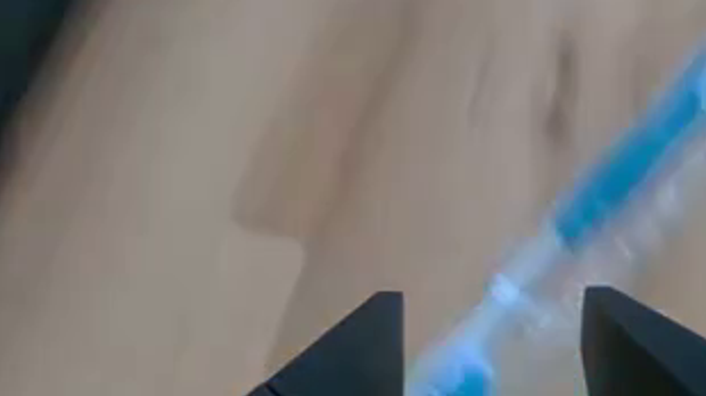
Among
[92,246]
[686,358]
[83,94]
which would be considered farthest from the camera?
[83,94]

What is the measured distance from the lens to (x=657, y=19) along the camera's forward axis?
0.632 ft

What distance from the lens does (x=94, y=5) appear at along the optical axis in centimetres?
23.3

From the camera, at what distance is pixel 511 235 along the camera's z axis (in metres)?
0.18

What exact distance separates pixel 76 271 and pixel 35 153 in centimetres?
4.0

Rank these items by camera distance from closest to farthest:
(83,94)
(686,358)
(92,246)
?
(686,358) → (92,246) → (83,94)

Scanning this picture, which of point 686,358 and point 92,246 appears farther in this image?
point 92,246

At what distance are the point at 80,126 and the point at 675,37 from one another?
16.6cm

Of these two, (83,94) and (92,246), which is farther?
(83,94)

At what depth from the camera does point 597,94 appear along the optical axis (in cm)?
18.8

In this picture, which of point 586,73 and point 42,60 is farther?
point 42,60

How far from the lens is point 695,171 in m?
0.17

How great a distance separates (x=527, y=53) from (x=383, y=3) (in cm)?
4.5

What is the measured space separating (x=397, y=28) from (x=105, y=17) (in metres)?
0.09

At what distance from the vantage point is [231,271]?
18.9 cm

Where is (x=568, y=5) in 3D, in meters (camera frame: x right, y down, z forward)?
(0.060, -0.054, 0.200)

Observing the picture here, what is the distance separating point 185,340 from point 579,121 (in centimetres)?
11.3

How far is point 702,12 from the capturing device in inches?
7.52

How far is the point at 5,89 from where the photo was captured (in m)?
0.21

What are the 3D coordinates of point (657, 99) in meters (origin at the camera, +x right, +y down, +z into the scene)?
(0.079, -0.026, 0.184)

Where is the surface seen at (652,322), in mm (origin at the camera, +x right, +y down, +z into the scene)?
(37, 16, 89)

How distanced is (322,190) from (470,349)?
0.06m

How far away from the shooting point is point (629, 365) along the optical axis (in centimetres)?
8.4
